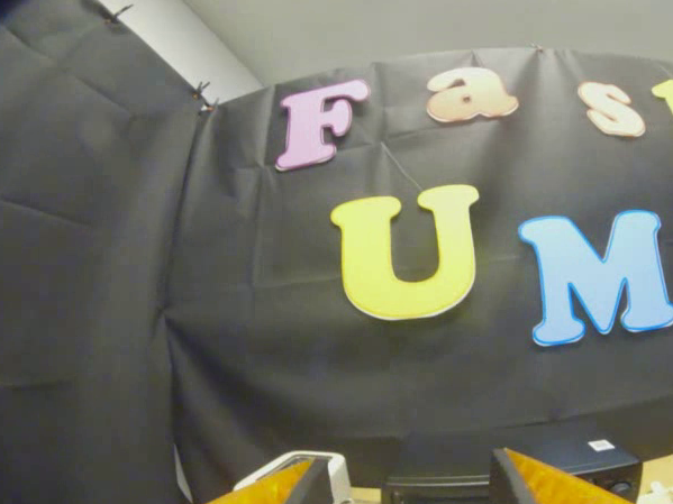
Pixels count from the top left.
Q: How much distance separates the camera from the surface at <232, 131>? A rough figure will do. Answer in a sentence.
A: It's roughly 1.18 m from the lens.
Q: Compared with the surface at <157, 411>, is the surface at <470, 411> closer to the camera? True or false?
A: True
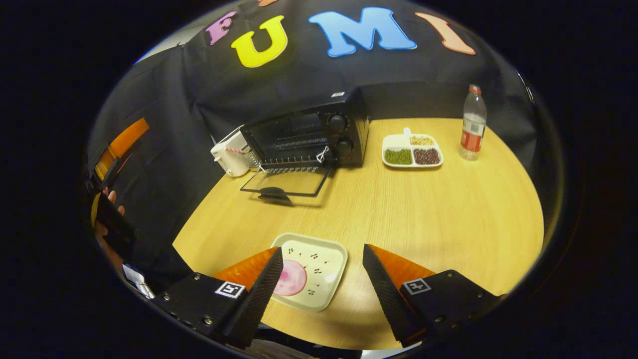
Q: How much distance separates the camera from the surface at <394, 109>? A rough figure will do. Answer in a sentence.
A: It's roughly 0.52 m from the lens.
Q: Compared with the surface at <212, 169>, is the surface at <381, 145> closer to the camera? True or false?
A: True
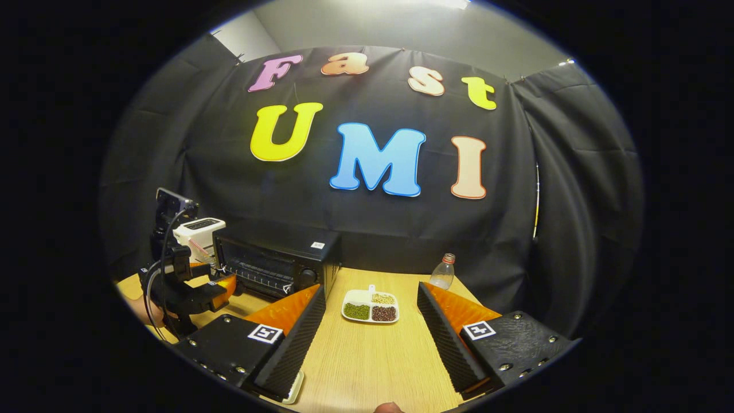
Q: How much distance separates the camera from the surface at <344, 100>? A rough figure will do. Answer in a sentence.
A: It's roughly 0.66 m from the lens.
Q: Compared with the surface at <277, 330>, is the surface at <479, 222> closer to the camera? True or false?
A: False
